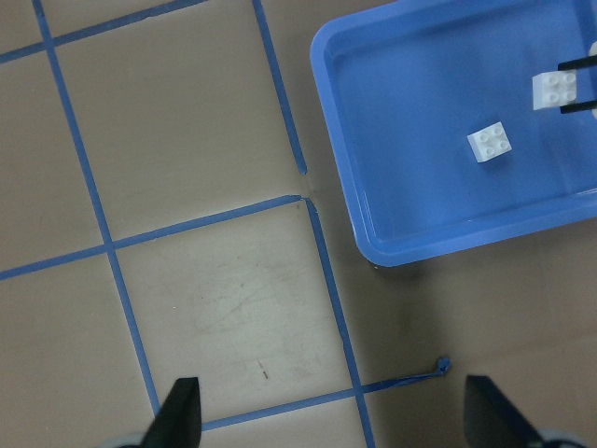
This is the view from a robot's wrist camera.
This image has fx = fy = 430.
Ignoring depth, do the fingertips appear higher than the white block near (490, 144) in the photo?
No.
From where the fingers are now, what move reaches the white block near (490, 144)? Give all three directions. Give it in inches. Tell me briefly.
You'd move 7.4 inches right, 4.3 inches up and 12.6 inches forward.
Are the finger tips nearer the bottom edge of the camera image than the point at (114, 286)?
Yes.
